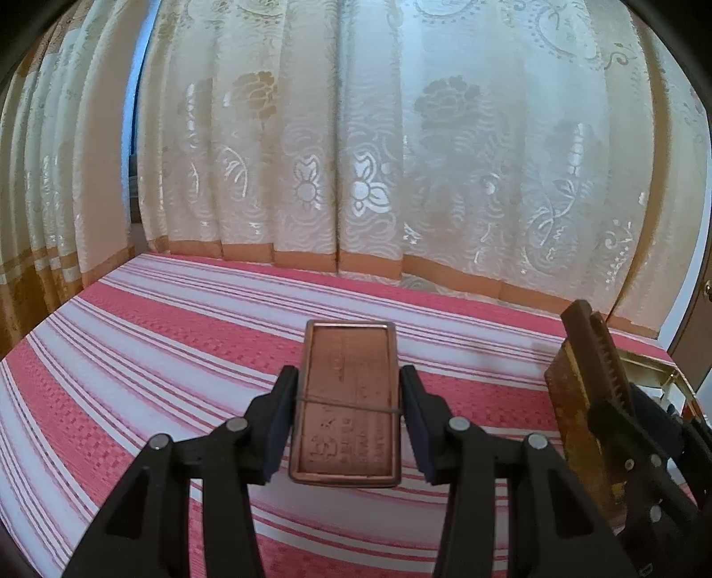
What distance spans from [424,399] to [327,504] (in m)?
0.100

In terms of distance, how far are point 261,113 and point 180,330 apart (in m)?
0.298

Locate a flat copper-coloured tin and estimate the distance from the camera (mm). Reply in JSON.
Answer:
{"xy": [347, 403], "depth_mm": 101}

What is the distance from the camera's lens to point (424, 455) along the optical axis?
0.073 meters

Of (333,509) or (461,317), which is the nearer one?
(333,509)

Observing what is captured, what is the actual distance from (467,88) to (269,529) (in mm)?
450

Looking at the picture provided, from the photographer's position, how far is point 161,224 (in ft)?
1.305

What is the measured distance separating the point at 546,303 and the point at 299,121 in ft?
1.465

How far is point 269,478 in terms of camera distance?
0.067m

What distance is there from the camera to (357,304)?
329 mm

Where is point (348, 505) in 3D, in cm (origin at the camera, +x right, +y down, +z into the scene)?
(0.0, 11.9, 12.8)

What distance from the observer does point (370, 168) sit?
29.2cm

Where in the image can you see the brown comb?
(594,356)

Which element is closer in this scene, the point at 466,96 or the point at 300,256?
the point at 466,96

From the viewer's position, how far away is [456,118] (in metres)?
0.261

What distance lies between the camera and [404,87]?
0.271 meters

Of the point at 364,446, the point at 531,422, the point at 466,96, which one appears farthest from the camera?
the point at 466,96

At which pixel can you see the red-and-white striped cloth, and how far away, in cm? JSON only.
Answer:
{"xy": [156, 356], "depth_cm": 20.9}

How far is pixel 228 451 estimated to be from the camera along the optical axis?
2.48 inches

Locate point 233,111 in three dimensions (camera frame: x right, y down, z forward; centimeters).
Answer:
(-15.9, -26.7, 28.4)
